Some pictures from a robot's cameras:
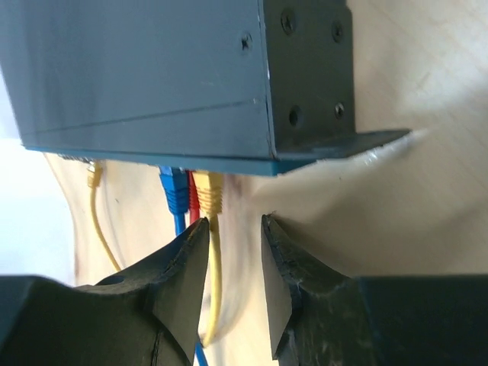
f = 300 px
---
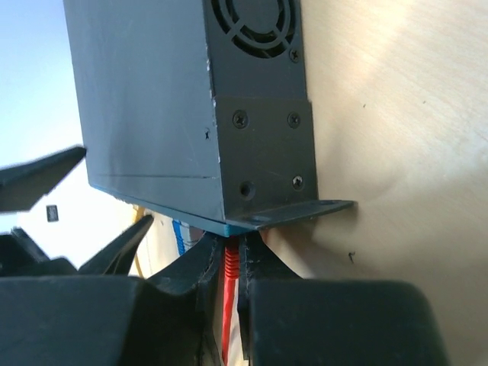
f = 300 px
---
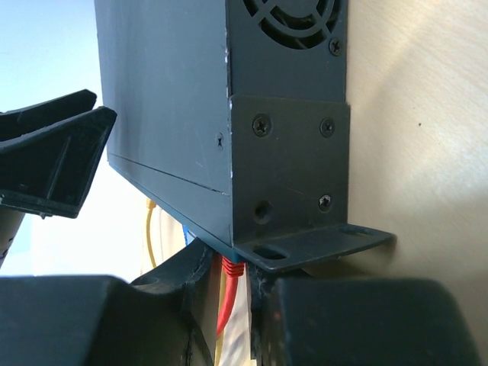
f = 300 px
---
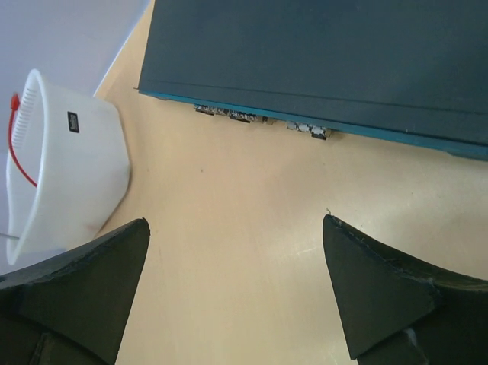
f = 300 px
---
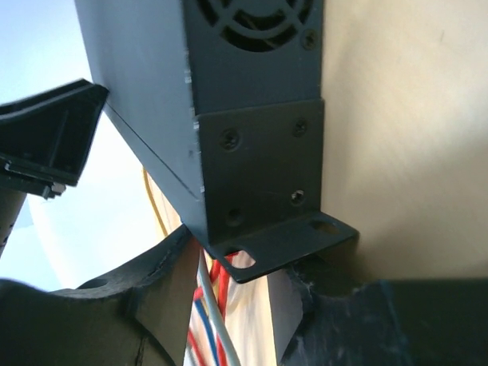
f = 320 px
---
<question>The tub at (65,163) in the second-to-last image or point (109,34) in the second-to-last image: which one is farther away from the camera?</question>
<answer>point (109,34) in the second-to-last image</answer>
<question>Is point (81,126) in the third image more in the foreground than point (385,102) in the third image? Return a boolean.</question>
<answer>False</answer>
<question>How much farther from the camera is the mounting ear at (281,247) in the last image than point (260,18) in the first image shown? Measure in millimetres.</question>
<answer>23</answer>
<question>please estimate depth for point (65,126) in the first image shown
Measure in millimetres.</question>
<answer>214</answer>
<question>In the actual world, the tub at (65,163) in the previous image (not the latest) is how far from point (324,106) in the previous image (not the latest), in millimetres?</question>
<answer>405</answer>
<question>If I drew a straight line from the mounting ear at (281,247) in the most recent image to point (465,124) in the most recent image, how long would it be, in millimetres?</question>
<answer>55</answer>
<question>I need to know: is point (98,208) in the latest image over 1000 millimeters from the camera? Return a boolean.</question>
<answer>False</answer>
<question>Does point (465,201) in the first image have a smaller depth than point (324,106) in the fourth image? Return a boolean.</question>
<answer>True</answer>
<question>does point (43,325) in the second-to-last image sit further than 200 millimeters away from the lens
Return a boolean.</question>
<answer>False</answer>
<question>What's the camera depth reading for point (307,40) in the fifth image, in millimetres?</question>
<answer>91</answer>
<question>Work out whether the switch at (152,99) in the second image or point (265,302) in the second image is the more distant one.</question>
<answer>switch at (152,99) in the second image</answer>
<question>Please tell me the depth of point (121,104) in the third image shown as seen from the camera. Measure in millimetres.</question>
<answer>246</answer>
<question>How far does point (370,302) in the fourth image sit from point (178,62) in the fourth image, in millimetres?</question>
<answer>353</answer>
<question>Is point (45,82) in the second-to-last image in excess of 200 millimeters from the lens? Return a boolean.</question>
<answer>True</answer>
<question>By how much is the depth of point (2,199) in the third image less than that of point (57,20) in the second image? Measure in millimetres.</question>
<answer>262</answer>
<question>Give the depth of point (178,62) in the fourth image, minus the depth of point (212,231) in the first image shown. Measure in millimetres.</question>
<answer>214</answer>
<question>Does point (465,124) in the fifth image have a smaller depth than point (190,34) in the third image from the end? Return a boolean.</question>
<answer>True</answer>
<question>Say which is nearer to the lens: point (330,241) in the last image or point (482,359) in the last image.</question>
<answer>point (482,359) in the last image</answer>
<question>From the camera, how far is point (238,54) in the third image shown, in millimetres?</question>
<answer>77</answer>
